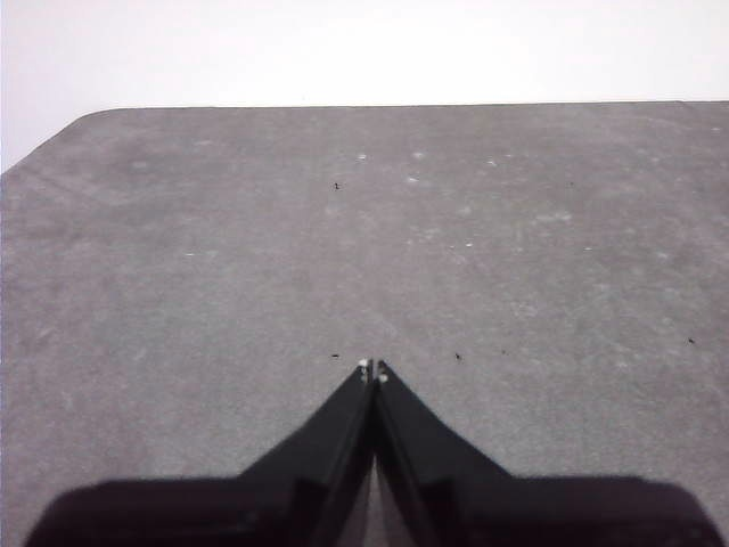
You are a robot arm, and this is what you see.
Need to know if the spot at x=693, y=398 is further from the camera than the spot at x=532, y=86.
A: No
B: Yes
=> A
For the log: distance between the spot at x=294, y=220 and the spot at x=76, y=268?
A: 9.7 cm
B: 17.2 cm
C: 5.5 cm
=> B
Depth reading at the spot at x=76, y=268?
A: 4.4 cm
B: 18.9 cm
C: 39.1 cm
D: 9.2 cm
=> C
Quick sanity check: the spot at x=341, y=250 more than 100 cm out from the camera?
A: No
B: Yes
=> A
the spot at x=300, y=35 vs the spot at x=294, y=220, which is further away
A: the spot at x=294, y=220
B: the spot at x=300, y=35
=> B
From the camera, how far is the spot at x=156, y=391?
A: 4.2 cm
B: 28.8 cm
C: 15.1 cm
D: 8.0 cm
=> B
